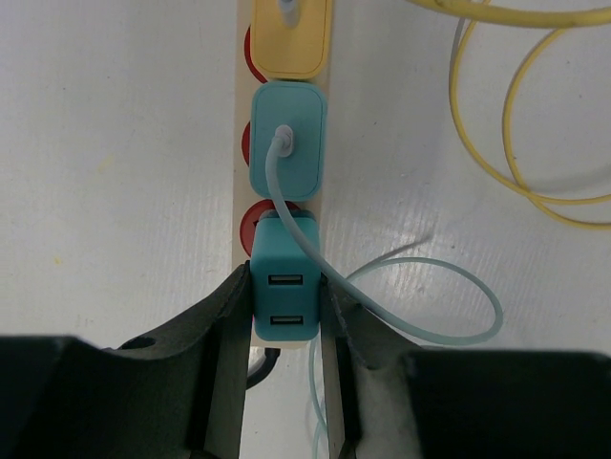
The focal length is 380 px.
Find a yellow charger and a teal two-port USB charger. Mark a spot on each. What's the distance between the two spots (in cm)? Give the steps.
Yellow charger: at (291, 33), depth ≈ 12.8 cm
Teal two-port USB charger: at (285, 288), depth ≈ 14.0 cm
Offset across the image ≈ 8.9 cm
Depth offset = 14.0 - 12.8 = 1.2 cm
Total distance = sqrt(offset across the image^2 + depth offset^2) = sqrt(8.9^2 + 1.2^2) = 9.0 cm
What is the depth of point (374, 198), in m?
0.218
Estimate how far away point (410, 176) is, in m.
0.215
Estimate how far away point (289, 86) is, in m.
0.133
